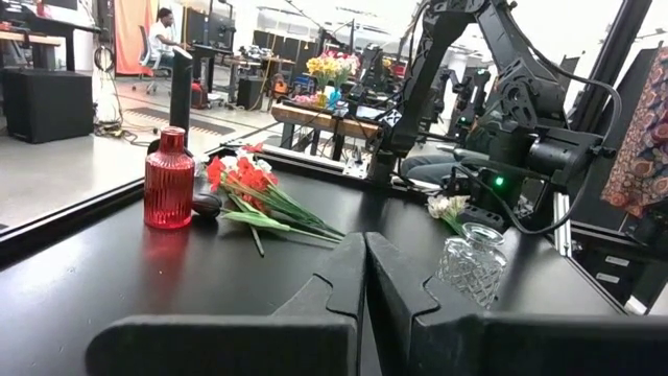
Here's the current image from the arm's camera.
viewer distance to point (26, 243) ... 0.35 m
point (36, 132) depth ... 2.83 m
greater camera distance (point (200, 235), point (295, 114)) ... Point (295, 114)
point (636, 137) camera distance ... 2.52 m
sensor-to-point (70, 183) distance ... 2.36 m
estimated depth of point (436, 209) ... 0.66 m
